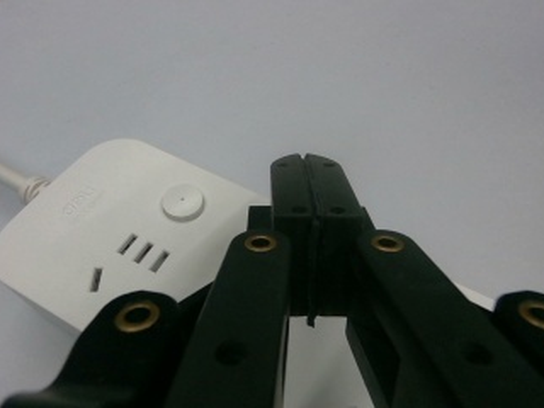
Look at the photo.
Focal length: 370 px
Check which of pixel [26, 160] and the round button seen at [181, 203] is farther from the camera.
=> Pixel [26, 160], it's more distant.
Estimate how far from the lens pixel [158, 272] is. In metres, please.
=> Roughly 0.115 metres.
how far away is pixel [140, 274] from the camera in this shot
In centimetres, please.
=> The camera is 11.5 centimetres from pixel [140, 274].
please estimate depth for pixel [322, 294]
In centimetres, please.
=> 8.6 centimetres or so.
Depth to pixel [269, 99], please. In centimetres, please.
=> It's roughly 21.2 centimetres from the lens.
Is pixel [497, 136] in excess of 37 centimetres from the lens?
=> no
